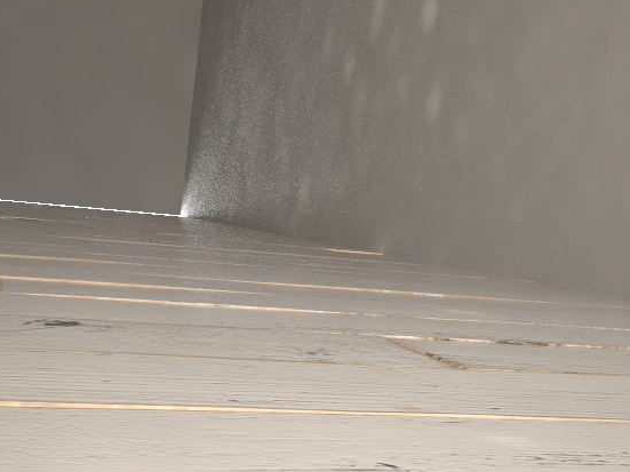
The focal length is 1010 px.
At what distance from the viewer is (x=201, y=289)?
114cm

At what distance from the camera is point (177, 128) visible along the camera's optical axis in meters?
5.57

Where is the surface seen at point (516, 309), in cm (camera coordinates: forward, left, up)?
(130, -26, -9)

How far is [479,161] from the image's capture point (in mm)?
2235

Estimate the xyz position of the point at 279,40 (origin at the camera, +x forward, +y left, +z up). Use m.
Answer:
(3.93, 0.14, 0.77)

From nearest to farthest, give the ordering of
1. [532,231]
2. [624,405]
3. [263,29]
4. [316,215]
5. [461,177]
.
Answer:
[624,405] → [532,231] → [461,177] → [316,215] → [263,29]

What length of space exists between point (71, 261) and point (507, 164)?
1.05m

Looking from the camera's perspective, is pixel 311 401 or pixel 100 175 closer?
pixel 311 401

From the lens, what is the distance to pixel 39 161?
17.6 ft

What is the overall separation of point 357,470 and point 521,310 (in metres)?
0.88

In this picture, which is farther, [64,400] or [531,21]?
[531,21]

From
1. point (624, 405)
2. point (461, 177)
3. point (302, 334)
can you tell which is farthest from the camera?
point (461, 177)

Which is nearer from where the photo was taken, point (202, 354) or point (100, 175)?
point (202, 354)

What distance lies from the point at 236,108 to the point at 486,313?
3486 mm

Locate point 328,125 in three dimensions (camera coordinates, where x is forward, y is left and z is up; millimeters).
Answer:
(3261, -45, 360)

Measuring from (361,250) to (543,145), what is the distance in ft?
2.73

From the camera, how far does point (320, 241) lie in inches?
128

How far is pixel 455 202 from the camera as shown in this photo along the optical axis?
2335mm

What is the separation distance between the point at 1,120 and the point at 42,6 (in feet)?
2.11

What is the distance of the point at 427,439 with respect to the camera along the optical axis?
1.54 feet

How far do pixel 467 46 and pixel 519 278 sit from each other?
0.61 m

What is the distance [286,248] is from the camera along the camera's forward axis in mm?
2478

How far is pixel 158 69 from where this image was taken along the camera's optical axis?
551cm
